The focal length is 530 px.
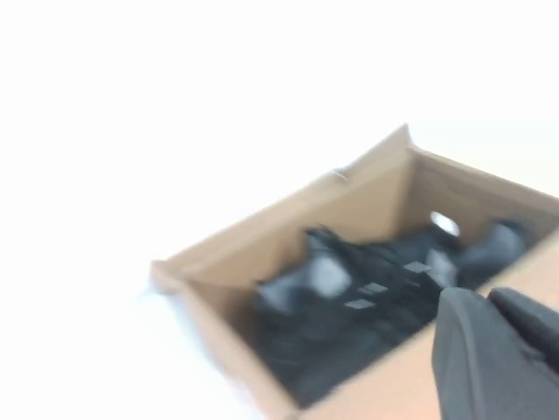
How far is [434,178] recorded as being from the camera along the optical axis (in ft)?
2.037

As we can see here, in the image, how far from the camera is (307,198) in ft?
1.931

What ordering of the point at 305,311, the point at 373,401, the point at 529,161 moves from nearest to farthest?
the point at 373,401 < the point at 305,311 < the point at 529,161

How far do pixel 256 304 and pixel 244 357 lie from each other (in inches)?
3.85

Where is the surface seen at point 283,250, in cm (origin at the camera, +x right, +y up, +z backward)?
(0.8, -3.6, -57.2)

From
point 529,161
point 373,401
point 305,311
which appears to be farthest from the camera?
point 529,161

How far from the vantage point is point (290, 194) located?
59.5 cm

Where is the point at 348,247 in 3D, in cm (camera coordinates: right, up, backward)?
(7.6, -3.1, -55.2)

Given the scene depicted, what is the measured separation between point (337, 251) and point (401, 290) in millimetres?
76

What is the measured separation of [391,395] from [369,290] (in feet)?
0.552

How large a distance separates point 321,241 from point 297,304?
0.072m

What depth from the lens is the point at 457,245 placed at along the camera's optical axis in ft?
2.024

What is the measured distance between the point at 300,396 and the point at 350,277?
131 millimetres

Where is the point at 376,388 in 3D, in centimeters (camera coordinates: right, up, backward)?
(6.9, -11.8, -36.7)

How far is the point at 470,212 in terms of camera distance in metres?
0.596

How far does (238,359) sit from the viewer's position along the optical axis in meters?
0.432

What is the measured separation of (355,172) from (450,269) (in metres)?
0.158

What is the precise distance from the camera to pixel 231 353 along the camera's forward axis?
440 millimetres

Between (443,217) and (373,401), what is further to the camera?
(443,217)

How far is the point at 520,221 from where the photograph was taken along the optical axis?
544 mm

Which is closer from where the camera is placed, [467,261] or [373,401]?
[373,401]

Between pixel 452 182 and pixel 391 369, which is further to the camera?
pixel 452 182

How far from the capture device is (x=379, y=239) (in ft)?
2.117
